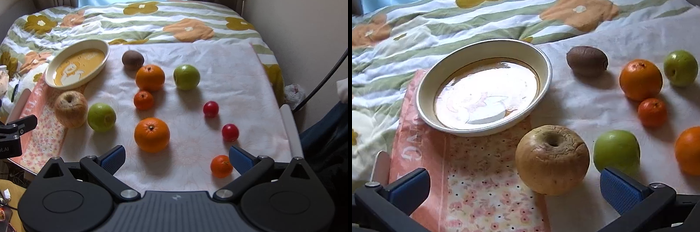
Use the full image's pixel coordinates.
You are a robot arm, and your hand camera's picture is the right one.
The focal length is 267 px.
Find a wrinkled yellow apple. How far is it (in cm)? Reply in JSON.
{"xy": [551, 160], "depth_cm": 23.1}
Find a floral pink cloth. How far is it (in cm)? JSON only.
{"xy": [485, 204], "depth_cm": 27.4}
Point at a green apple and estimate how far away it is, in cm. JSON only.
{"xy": [616, 151], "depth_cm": 24.3}
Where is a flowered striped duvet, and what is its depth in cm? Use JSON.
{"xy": [485, 5], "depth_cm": 104.3}
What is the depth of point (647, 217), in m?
0.072
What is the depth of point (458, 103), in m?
0.384
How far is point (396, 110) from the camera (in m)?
0.699
